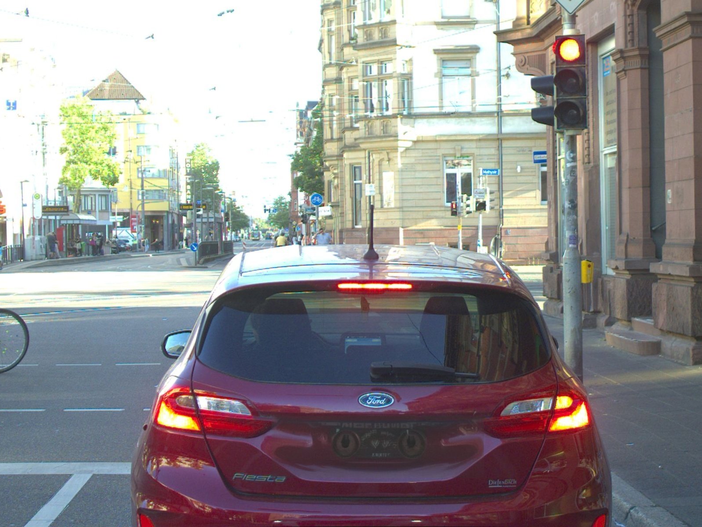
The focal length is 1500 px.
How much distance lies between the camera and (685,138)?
15928 millimetres

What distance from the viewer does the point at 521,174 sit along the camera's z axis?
207 ft

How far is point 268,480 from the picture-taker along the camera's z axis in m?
4.89

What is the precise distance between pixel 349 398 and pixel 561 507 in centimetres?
78

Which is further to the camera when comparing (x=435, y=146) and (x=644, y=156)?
(x=435, y=146)

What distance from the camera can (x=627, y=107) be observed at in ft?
61.3

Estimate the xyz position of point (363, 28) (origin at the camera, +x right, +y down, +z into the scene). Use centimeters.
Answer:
(61, -1090, 7035)

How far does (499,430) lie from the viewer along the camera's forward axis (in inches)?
193

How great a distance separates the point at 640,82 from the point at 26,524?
11.9 metres

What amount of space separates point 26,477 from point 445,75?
5490cm

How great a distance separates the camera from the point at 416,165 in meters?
63.5

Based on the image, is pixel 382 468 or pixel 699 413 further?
pixel 699 413

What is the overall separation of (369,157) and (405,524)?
65483 millimetres

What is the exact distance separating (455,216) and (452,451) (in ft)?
193

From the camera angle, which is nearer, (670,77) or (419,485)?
(419,485)

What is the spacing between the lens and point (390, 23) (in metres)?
63.4

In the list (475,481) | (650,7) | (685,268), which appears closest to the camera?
(475,481)

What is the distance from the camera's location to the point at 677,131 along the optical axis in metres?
17.9

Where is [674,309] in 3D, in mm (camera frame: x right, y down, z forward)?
(3506, 497, 16274)

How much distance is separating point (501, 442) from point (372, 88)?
59.8 m

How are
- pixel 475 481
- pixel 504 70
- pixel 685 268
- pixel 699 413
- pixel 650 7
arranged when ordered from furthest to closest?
pixel 504 70
pixel 650 7
pixel 685 268
pixel 699 413
pixel 475 481

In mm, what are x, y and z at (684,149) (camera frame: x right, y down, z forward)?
(3556, -1211, 15985)

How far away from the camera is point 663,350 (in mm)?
16277
